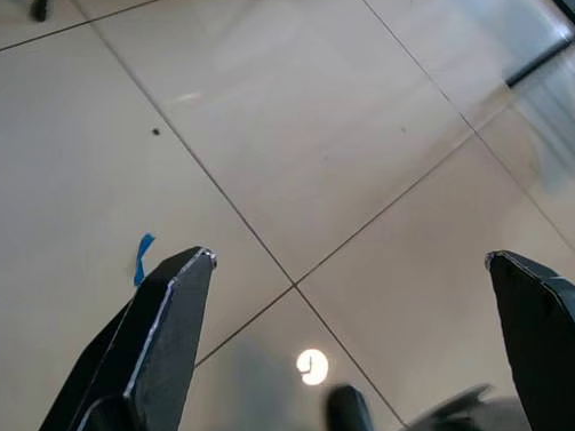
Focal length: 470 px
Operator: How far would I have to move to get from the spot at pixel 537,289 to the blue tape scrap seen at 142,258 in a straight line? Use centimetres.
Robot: 75.4 cm
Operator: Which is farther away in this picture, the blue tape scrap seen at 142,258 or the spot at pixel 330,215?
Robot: the spot at pixel 330,215
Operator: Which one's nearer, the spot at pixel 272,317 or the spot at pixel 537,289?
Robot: the spot at pixel 537,289
